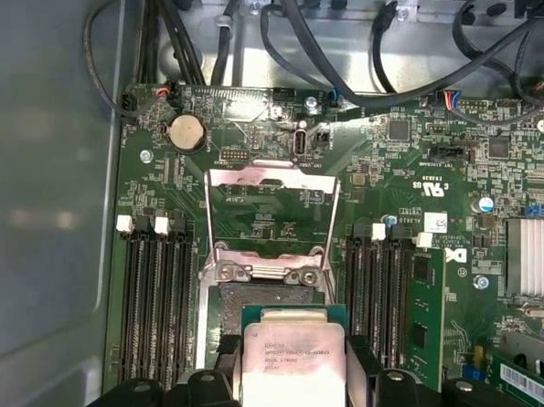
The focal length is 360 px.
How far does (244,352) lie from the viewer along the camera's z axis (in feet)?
0.50

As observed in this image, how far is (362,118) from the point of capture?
21.1 cm

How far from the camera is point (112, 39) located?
0.662 ft

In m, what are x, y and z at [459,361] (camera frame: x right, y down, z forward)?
(0.105, 0.089, 0.199)

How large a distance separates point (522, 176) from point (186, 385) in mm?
208

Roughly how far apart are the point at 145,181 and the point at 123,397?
5.26 inches

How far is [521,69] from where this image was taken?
219 mm

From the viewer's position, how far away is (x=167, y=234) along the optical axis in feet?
0.64

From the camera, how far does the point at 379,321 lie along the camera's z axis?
0.653 ft

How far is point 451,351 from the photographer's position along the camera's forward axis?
20.0 centimetres

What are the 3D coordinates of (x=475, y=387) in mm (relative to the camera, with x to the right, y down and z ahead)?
(59, 53, 103)

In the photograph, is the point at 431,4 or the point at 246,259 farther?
the point at 431,4

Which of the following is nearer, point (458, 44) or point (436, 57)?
point (458, 44)

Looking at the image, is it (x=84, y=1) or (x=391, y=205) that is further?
(x=391, y=205)

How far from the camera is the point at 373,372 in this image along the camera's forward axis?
0.385ft

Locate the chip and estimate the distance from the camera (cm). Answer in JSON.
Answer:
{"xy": [292, 372], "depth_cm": 15.0}

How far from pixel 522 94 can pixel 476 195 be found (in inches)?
2.39

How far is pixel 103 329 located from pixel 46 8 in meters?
0.16

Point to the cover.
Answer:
[271, 177]
